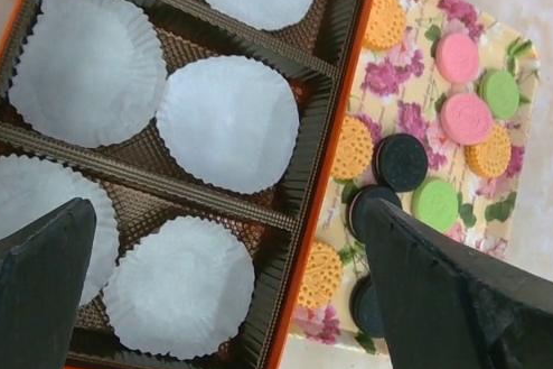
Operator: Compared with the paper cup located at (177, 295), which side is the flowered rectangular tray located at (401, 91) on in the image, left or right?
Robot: right
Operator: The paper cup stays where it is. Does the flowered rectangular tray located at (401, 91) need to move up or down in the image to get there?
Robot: down
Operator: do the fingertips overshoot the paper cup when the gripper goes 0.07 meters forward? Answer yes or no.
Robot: yes
